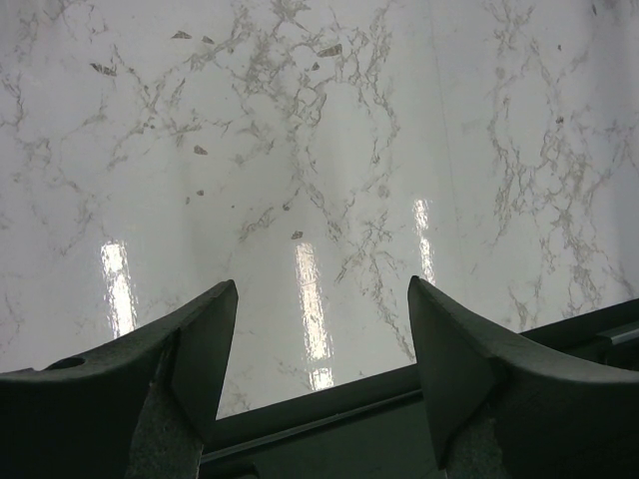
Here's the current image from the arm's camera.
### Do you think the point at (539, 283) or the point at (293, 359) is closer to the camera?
The point at (293, 359)

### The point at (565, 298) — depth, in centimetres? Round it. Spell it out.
Forty-five centimetres

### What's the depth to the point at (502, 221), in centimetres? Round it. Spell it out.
Forty-one centimetres

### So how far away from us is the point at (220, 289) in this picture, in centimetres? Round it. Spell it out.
Thirteen centimetres

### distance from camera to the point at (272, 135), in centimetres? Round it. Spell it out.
Thirty-three centimetres

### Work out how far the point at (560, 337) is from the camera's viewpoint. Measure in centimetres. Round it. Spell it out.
Forty-five centimetres

